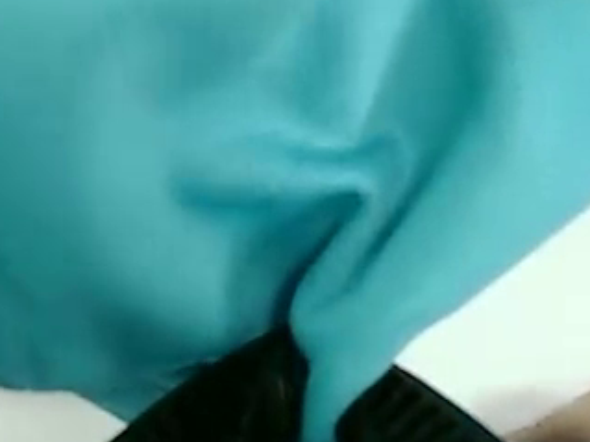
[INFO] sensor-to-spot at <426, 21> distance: 12.6 cm.
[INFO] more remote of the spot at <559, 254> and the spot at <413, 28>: The spot at <559, 254>.
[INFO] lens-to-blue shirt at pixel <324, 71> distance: 12.8 cm.
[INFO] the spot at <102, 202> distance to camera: 13.1 cm.
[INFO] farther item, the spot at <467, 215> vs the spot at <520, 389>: The spot at <520, 389>.
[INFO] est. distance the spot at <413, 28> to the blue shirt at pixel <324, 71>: 1.5 cm.
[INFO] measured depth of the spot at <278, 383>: 12.0 cm.
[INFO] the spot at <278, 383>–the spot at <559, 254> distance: 8.8 cm.
